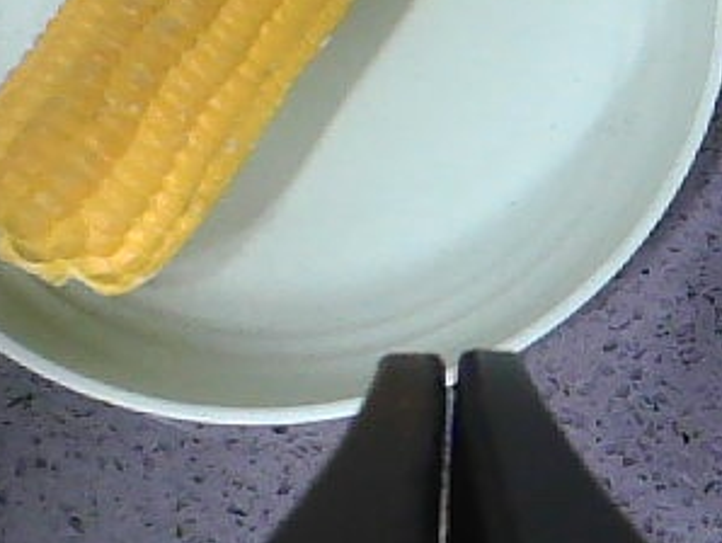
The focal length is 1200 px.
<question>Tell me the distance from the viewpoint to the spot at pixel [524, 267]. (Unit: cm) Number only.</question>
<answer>25.2</answer>
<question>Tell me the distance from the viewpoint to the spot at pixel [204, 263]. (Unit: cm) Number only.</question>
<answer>26.5</answer>
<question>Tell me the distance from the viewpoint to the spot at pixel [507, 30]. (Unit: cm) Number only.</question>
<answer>27.2</answer>
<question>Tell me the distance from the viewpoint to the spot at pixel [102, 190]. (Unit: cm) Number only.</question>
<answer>22.7</answer>
